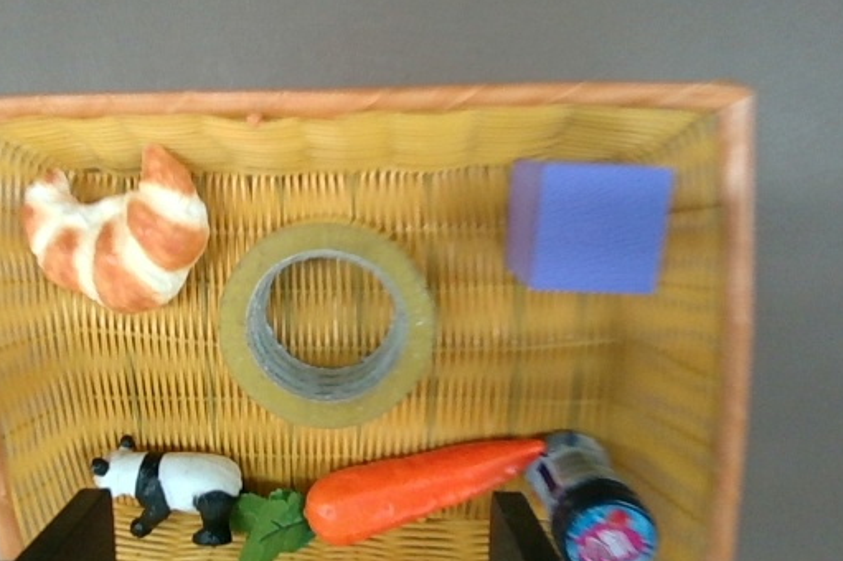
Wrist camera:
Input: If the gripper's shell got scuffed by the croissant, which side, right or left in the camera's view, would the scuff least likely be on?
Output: right
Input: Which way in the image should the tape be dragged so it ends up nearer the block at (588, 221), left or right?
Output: right
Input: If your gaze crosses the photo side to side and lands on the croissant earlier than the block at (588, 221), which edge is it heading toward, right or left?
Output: right
